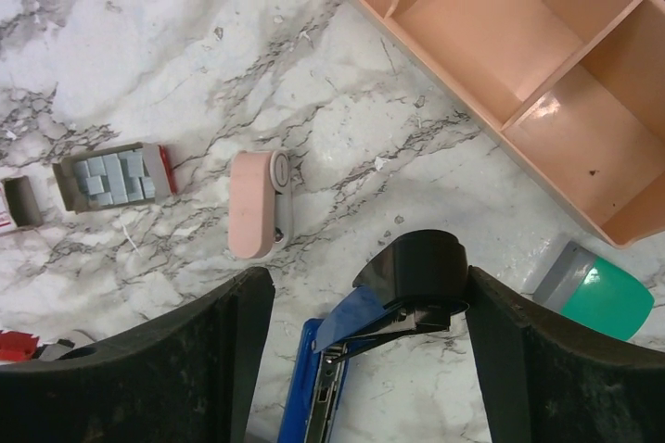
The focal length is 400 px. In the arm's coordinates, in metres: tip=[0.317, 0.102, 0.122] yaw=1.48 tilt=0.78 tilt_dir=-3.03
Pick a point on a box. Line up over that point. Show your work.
Box: at (12, 213)
Going straight down, the gripper lands at: (370, 271)
Gap right in the image: about -0.281 m
Gap up in the image: about 0.014 m
Image right, in the arm's axes = (cos(yaw), sin(yaw)) = (cos(1.48), sin(1.48)) = (0.091, 0.996)
Image up, in the arm's axes = (-sin(yaw), cos(yaw)) = (-0.996, 0.091)
Move = gap right * image right + gap up * image up = -0.281 * (0.091, 0.996) + 0.014 * (-0.996, 0.091) = (-0.040, -0.279) m
Goal = tip + move = (0.317, 0.102) + (-0.040, -0.279) = (0.277, -0.177) m
Length of the move = sqrt((-0.040)^2 + (-0.279)^2) = 0.282 m
Lined up already (within 0.02 m)? 0.282 >= 0.02, so no
